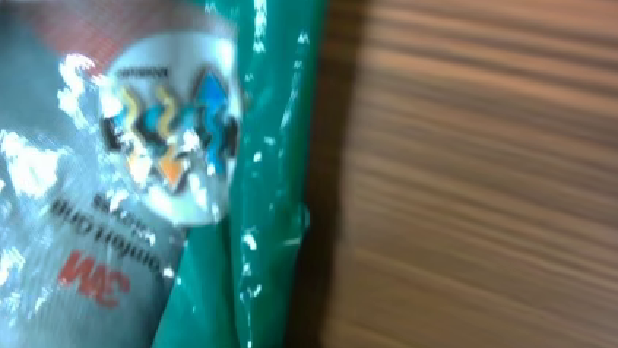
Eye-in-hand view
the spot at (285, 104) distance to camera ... 81 mm
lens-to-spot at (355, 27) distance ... 82 mm
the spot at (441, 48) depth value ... 79 mm
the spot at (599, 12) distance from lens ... 74 mm
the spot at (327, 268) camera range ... 90 mm
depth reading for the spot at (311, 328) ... 93 mm
